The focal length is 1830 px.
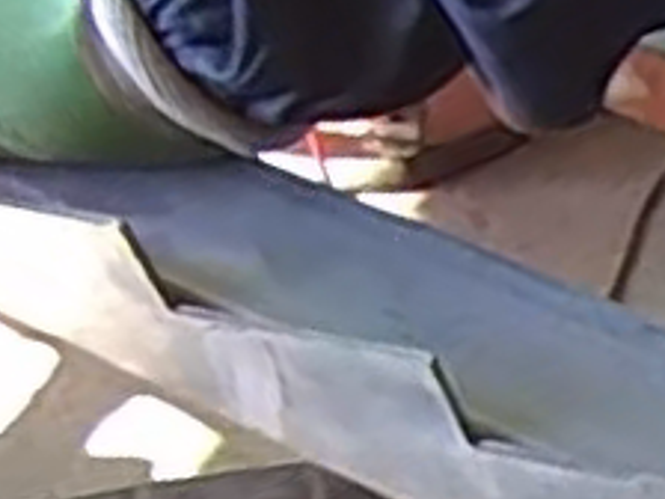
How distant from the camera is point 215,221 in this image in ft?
1.510

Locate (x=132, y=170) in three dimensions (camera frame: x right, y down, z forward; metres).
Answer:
(-0.051, -0.020, 0.464)

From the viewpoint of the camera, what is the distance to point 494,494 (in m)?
0.422

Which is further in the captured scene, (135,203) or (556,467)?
(135,203)

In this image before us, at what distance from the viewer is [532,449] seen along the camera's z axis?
409mm

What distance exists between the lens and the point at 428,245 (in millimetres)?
452

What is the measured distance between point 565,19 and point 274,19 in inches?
2.54

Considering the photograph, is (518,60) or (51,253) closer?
(518,60)

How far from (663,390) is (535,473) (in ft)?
0.126

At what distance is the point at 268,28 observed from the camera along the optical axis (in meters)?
0.412

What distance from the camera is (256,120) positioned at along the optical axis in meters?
0.440

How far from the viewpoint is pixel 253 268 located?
0.449 meters

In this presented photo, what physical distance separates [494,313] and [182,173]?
0.089m

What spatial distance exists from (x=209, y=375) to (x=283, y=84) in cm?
7.9

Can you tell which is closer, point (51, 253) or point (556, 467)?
point (556, 467)

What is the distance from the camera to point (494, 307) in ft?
1.437

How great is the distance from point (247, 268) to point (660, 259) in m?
0.900

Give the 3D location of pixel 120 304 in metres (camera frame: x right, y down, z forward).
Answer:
(-0.052, 0.013, 0.448)

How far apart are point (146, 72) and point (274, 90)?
0.031 m

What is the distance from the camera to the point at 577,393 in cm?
42.0

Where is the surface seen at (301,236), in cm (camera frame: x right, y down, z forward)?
(-0.8, -0.3, 45.7)
